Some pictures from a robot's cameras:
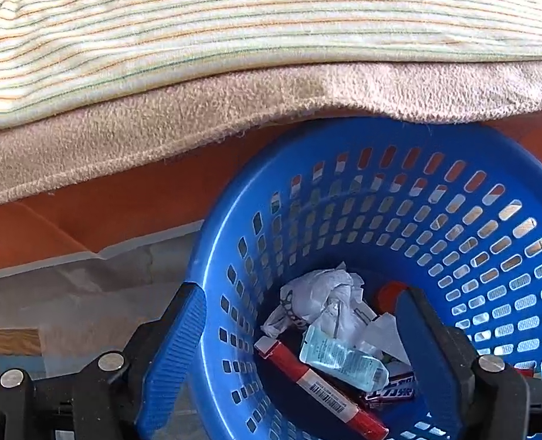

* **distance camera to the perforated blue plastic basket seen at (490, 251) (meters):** 0.250
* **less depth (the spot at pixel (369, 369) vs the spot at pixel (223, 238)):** spot at pixel (223, 238)
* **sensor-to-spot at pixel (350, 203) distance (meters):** 0.284
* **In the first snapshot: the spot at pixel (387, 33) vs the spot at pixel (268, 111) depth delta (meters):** 0.026
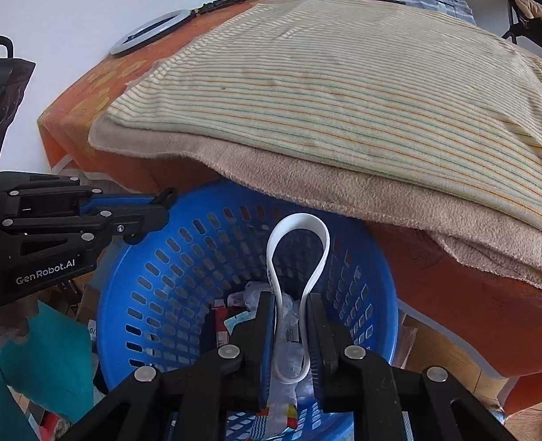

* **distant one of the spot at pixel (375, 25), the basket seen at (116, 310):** spot at pixel (375, 25)
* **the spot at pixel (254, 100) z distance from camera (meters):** 0.221
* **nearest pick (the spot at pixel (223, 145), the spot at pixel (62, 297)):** spot at pixel (223, 145)
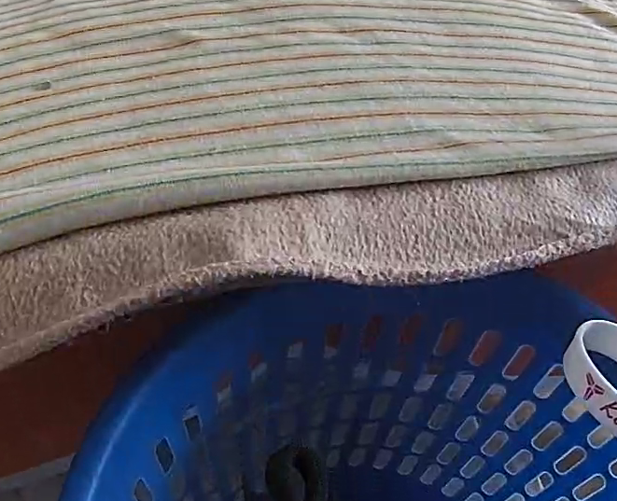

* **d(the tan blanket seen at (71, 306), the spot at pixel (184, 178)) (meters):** 0.041
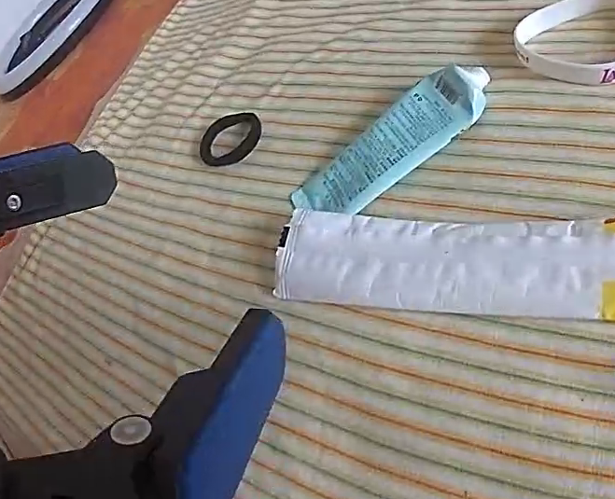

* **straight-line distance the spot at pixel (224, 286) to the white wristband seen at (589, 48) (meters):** 0.201
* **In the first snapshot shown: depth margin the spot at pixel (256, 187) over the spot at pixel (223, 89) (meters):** 0.058
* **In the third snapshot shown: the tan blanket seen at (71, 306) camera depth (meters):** 0.121
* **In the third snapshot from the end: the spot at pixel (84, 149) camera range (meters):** 0.414
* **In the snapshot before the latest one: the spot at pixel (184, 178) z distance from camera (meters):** 0.138
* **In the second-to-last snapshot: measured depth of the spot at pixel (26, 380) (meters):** 0.170
